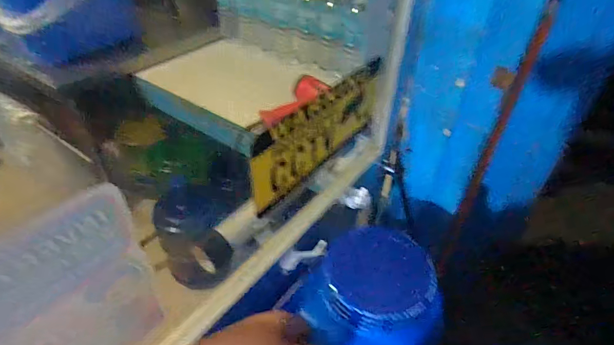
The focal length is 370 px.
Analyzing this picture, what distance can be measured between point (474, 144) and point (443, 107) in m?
0.069

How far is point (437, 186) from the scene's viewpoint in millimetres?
579

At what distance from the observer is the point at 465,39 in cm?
45.5

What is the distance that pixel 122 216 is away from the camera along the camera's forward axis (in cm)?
22.6

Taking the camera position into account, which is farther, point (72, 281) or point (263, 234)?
point (263, 234)

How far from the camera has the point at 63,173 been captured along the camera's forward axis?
1.476 m

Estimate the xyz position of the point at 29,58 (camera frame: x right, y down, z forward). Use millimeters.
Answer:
(-728, -300, 963)

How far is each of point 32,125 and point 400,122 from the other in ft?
4.432

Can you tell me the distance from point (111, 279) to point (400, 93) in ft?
1.442

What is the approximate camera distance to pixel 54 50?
1.006m

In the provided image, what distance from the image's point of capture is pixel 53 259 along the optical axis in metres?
0.200

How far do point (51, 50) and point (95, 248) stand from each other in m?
1.035

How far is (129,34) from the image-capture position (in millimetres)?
1133

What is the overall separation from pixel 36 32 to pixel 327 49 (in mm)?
769

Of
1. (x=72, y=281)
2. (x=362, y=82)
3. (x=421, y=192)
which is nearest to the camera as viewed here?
(x=72, y=281)

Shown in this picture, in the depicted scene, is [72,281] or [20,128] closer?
[72,281]

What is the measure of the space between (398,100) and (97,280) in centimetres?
44.8

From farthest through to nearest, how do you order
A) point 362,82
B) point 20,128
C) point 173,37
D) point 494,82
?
point 20,128 → point 173,37 → point 494,82 → point 362,82

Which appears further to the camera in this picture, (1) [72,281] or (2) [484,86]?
(2) [484,86]

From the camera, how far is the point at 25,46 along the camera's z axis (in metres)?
0.949

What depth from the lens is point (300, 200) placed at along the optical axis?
0.478 meters

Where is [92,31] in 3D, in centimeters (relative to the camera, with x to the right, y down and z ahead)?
(-61.7, -40.6, 105.4)

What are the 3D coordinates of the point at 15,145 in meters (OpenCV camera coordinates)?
(-1.106, -0.102, 1.392)
